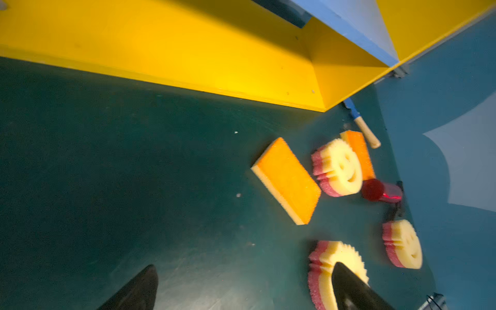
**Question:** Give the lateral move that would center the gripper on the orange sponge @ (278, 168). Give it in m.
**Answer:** 0.05 m right, roughly.

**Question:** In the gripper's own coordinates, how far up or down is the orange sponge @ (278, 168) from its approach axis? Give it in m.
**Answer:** It's 0.02 m down.

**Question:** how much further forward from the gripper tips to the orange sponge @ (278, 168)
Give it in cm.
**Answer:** The orange sponge @ (278, 168) is 17 cm ahead.

